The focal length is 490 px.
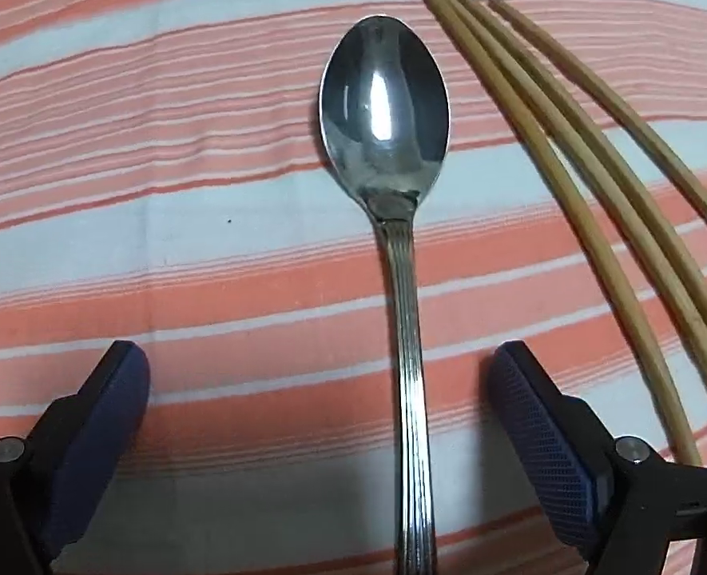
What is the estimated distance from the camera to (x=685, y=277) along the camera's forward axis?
13.2 centimetres

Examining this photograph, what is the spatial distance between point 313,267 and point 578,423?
7.8 cm

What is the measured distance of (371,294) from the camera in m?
0.130

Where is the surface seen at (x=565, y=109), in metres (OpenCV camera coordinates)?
(0.078, -0.061, 0.158)

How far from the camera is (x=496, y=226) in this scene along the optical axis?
0.457ft

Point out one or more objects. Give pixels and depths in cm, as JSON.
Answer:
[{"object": "spoon", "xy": [385, 109], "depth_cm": 13.7}]

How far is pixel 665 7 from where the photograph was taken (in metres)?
0.201

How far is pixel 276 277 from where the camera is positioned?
5.12 inches

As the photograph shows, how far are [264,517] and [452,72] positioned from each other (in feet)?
0.509

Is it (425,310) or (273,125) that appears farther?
(273,125)

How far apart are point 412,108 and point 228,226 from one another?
0.064 meters

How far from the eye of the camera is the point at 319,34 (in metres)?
0.171

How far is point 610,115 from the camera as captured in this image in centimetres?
16.0

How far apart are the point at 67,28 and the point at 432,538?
0.237m

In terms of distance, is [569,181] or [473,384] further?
[569,181]

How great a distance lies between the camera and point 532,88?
0.160 metres

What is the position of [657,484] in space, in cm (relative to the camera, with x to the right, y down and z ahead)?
(5.1, 3.5, 6.7)
